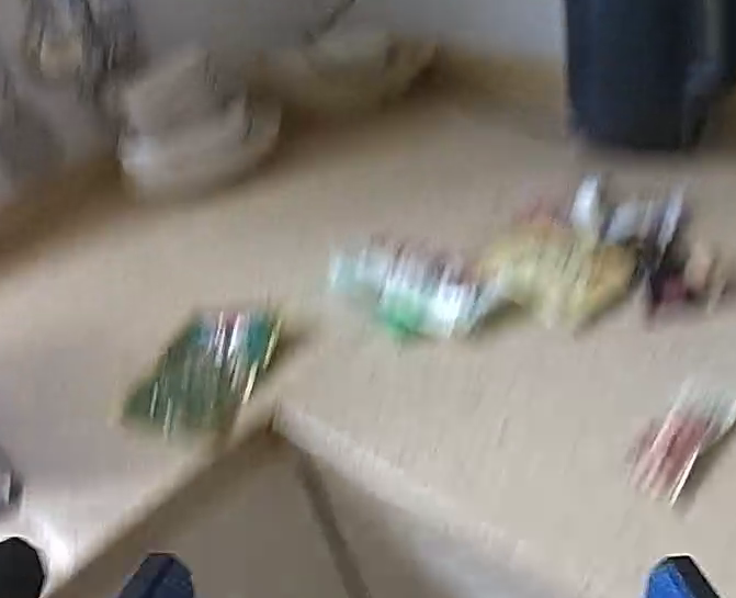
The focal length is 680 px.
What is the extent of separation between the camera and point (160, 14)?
83.1 cm

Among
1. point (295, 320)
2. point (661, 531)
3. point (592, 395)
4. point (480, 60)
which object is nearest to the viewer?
point (661, 531)

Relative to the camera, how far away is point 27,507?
38.1 cm

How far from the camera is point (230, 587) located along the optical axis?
437 mm

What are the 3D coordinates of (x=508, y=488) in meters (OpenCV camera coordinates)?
(0.073, 0.098, 0.334)

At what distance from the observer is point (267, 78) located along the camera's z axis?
85.8cm

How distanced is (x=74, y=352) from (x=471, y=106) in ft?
1.856

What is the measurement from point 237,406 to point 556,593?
0.767 feet

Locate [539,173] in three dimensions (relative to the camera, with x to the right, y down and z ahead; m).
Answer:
(0.166, -0.126, 0.644)

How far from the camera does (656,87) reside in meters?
0.565

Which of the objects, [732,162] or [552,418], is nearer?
[552,418]

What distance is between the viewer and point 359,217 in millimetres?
616

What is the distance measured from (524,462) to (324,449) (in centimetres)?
11.7

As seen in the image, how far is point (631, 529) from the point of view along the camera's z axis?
0.977 feet

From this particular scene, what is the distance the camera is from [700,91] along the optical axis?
1.775 ft

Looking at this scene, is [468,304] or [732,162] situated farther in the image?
[732,162]

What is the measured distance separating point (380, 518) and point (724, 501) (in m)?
0.195

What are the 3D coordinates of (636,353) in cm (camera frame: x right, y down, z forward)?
(17.1, 3.2, 40.5)

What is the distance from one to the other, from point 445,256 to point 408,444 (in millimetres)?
204

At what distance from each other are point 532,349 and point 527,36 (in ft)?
1.749

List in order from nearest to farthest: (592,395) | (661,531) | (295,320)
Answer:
(661,531) < (592,395) < (295,320)

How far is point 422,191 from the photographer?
643 mm

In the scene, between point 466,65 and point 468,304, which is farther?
point 466,65
